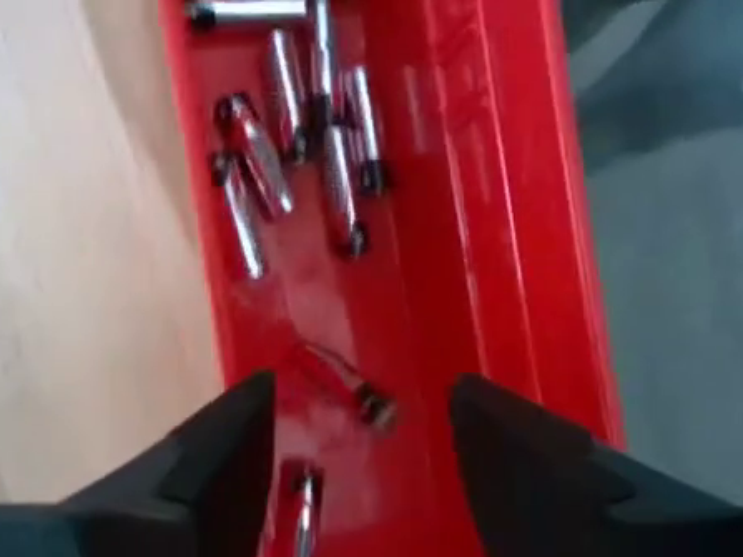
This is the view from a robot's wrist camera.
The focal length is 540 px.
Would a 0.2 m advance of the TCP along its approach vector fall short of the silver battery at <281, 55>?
No
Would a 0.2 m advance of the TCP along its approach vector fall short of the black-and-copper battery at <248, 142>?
No
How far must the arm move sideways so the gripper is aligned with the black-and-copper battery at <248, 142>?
Left by 1.5 in
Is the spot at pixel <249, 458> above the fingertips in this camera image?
No
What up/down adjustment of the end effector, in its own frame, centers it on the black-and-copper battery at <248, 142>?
Up by 1.7 in
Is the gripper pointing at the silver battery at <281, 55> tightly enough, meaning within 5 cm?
No
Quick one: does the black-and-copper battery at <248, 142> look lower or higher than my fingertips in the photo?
Higher
